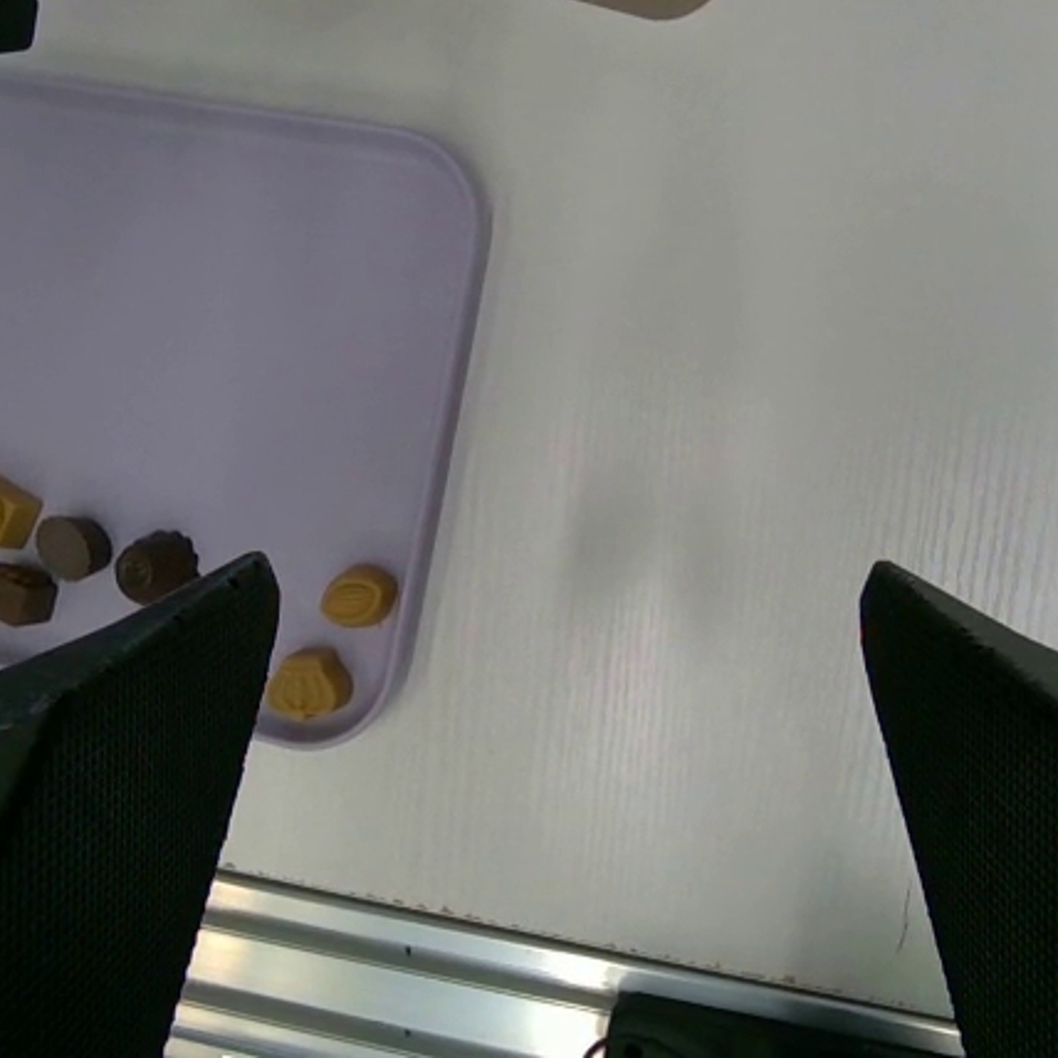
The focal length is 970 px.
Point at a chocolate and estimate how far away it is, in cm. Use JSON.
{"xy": [159, 564], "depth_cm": 34.2}
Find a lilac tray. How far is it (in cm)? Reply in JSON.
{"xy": [191, 315], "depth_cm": 35.6}
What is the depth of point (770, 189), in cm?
32.4
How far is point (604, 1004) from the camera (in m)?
0.331
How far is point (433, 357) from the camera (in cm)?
34.1
